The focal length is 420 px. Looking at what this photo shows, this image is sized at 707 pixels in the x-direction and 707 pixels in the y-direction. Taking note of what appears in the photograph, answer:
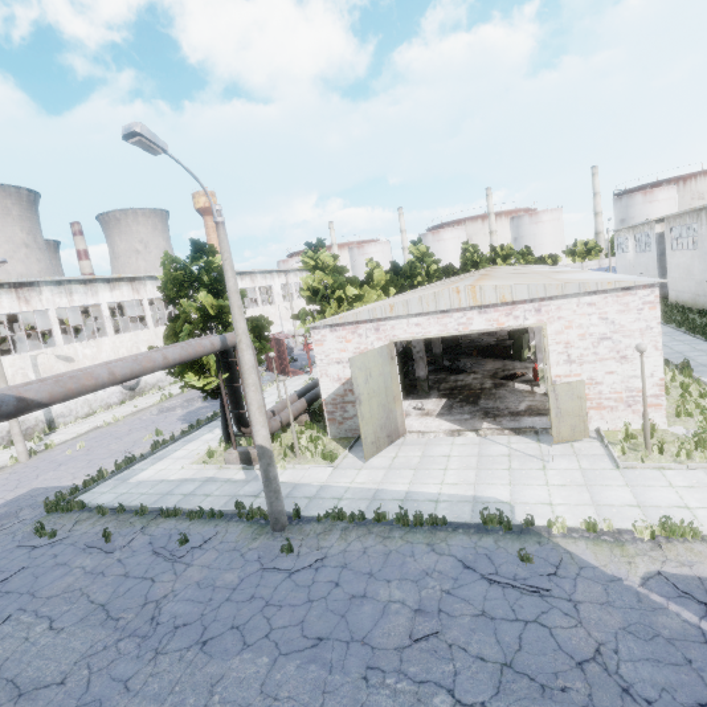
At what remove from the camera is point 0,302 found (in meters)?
26.3

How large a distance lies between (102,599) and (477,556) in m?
8.95

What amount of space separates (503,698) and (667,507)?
6692mm

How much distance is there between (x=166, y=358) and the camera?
12.7 meters

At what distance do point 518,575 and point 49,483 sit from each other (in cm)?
1939

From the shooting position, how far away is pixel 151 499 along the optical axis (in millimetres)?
15470

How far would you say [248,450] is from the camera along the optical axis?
56.1 feet

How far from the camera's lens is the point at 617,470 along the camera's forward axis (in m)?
12.3

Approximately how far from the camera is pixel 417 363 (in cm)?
2241

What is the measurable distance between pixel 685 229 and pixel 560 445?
118ft

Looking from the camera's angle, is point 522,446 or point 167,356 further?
point 522,446

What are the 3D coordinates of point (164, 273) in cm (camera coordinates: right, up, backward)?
(-762, 325, -1712)

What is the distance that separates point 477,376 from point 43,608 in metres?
20.9

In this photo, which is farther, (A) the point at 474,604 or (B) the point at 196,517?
(B) the point at 196,517

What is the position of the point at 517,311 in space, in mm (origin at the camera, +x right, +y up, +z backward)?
(5900, 1510, -15174)

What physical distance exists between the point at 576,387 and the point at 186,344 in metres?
12.9

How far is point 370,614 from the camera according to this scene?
28.0ft

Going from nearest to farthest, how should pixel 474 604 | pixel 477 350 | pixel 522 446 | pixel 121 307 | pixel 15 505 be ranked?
pixel 474 604
pixel 522 446
pixel 15 505
pixel 477 350
pixel 121 307

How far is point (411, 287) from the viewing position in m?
46.7

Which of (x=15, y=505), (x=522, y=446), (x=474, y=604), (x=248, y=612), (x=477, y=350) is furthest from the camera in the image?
(x=477, y=350)

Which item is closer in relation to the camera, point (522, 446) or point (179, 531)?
point (179, 531)

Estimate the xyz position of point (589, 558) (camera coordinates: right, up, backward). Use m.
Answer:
(5.03, -4.34, -9.06)

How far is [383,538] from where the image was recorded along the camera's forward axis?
11.0 m
